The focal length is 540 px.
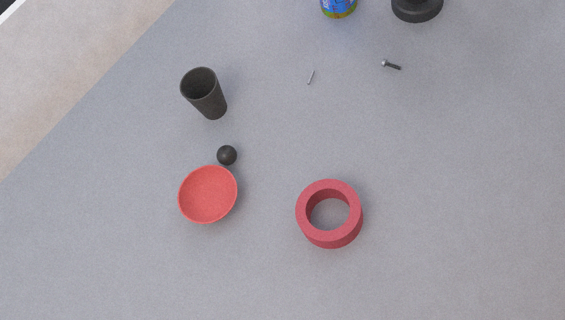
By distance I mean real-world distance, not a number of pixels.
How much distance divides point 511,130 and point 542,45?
19.0 cm

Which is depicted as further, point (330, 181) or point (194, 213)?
point (194, 213)

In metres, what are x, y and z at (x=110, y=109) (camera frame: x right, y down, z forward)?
(-0.373, -0.109, 1.166)

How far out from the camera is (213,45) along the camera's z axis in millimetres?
1177

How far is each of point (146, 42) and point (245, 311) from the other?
0.659 meters

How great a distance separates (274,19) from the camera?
1170 mm

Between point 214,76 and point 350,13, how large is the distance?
12.73 inches

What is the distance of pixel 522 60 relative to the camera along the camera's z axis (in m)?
1.000

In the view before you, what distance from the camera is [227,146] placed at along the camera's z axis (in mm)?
1021

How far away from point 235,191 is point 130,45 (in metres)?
0.550

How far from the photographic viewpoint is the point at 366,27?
3.635 feet

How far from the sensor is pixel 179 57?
46.63 inches

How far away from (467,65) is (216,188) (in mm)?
531

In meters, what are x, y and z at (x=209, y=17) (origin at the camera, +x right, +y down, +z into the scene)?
(-0.165, -0.322, 1.214)

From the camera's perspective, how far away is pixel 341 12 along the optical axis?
43.64 inches

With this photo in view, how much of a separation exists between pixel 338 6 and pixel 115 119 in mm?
527

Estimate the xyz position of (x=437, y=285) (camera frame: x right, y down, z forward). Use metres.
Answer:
(0.251, 0.202, 0.868)

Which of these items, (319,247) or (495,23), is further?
(495,23)

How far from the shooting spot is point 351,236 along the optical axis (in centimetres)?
90.6

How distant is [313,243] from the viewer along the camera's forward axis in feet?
3.054
